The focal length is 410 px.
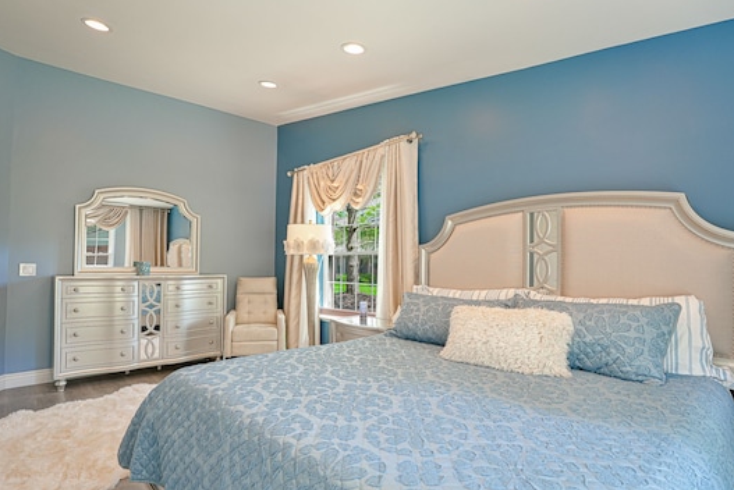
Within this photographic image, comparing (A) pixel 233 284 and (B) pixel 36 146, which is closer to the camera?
(B) pixel 36 146

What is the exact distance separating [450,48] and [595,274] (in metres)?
1.82

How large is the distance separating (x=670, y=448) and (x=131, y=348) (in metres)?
4.10

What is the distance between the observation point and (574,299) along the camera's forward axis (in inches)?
96.0

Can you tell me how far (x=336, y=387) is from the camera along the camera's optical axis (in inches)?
65.5

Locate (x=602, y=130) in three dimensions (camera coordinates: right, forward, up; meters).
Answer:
(1.57, 2.84, 0.76)

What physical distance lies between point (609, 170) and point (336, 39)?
2.05 m

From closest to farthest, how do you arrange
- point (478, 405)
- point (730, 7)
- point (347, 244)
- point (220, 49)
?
1. point (478, 405)
2. point (730, 7)
3. point (220, 49)
4. point (347, 244)

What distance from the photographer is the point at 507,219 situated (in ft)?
9.98

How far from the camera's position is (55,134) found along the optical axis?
3.71 m

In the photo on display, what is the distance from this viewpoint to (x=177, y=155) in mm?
4411

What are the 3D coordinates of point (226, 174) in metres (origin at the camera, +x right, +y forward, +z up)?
(-1.64, 4.78, 0.81)

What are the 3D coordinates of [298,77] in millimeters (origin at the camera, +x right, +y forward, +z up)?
(-595, 3601, 1448)

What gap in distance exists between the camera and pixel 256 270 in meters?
5.04

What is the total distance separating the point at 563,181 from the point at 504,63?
3.25 feet

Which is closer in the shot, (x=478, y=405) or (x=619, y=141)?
(x=478, y=405)

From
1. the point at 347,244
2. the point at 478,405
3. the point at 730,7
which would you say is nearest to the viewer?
the point at 478,405

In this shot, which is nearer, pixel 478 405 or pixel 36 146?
pixel 478 405

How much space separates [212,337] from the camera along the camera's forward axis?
439 centimetres

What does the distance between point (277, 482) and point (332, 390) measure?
54cm

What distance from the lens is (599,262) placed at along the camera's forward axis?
8.65 ft

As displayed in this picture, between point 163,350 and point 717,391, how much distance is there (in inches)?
165

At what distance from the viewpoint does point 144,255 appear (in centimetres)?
416
